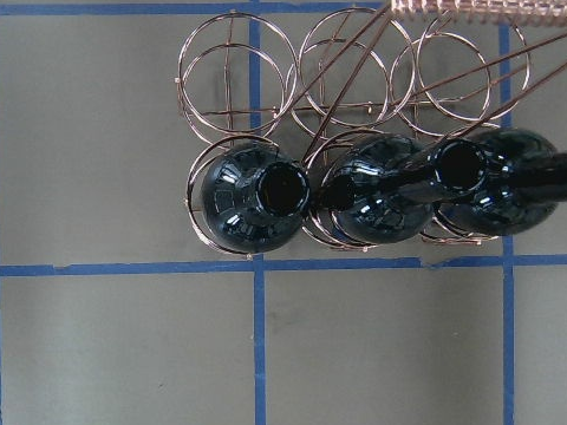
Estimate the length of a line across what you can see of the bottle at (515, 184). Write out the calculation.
Physical size ~ 6.7 cm
Endpoints: (515, 129), (515, 233)
Apparent size = 233 - 129 = 104 px
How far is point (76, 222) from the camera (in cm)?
50.0
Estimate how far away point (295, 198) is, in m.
0.254
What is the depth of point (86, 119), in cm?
49.8
